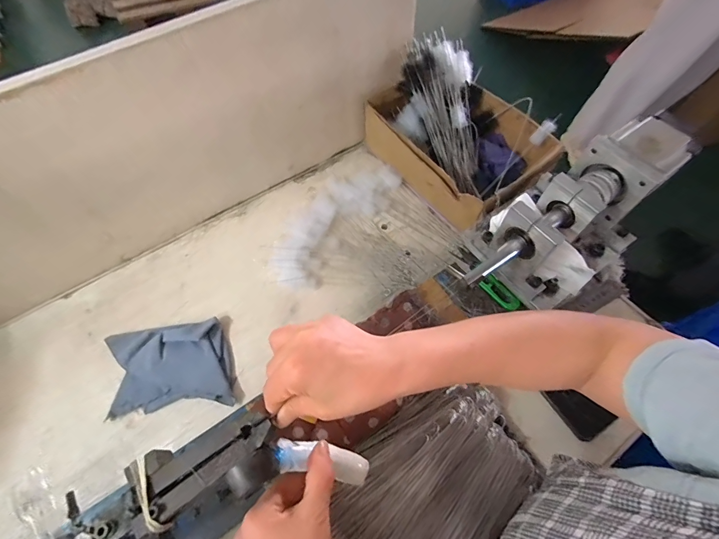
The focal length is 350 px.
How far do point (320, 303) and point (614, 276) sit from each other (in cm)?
43.6

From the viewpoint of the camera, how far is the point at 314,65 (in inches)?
20.06

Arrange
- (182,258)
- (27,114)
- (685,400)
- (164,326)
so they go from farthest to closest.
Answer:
(182,258)
(164,326)
(27,114)
(685,400)

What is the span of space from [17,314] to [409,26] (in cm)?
72.3

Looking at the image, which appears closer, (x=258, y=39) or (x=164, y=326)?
(x=258, y=39)

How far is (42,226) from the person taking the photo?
1.441ft

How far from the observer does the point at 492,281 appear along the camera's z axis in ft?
1.547

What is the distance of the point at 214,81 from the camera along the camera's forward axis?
17.16 inches

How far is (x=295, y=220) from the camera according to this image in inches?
21.65

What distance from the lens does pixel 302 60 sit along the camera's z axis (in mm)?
495

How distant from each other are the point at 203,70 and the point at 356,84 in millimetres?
247

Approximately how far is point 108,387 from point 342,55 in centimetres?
57.4

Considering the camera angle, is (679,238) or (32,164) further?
(679,238)

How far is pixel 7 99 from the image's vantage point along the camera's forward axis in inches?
13.25

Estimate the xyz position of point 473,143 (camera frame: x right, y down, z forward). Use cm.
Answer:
(18.7, -20.7, 57.0)

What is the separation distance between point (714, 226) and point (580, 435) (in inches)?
40.73

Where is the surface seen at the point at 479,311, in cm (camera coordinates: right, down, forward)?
(15.7, 5.5, 45.5)

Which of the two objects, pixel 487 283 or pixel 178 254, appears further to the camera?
pixel 178 254

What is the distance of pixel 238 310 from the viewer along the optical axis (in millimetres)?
509

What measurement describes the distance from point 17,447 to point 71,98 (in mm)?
421

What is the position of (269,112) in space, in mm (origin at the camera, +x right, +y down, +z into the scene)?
(-133, -232, 512)

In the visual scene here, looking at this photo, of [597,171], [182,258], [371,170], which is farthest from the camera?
[371,170]

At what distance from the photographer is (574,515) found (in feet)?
0.773
